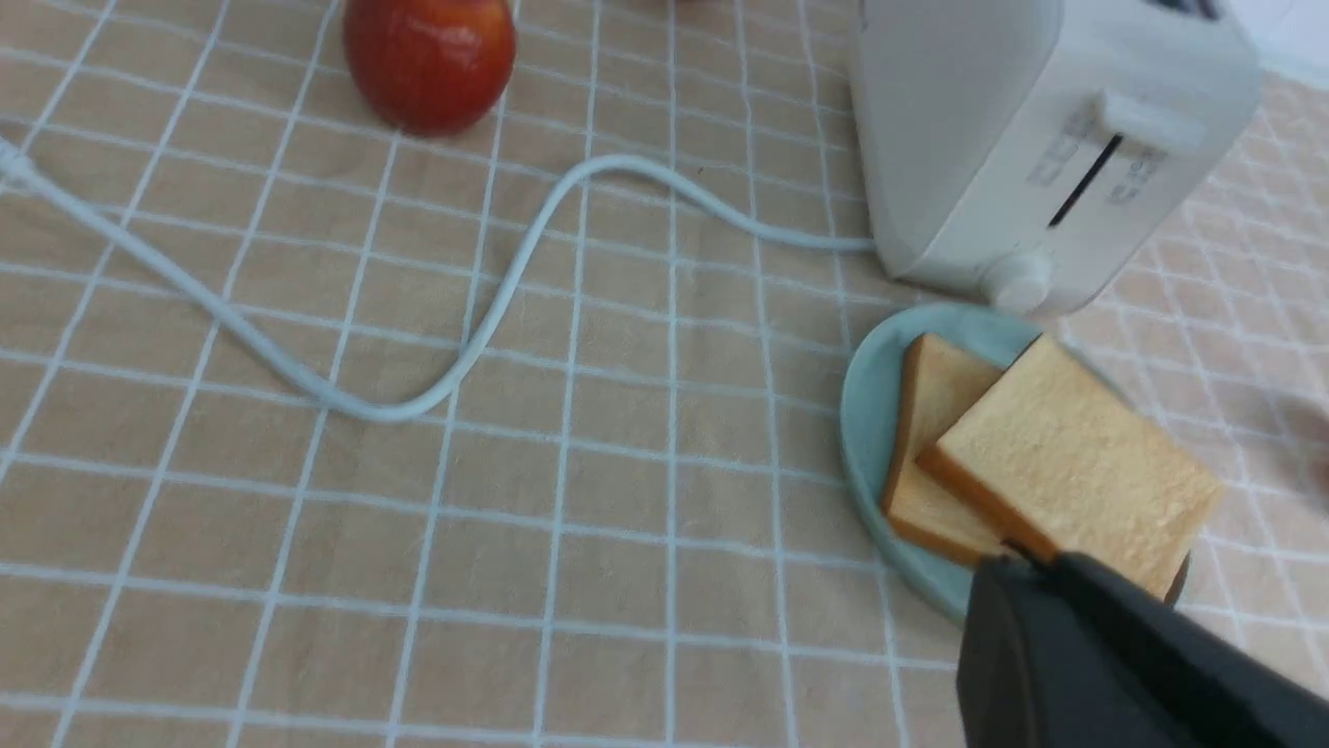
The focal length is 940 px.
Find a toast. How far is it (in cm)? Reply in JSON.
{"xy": [1067, 469], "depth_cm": 42.1}
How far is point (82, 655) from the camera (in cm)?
28.7
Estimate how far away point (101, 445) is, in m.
0.325
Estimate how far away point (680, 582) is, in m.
0.375
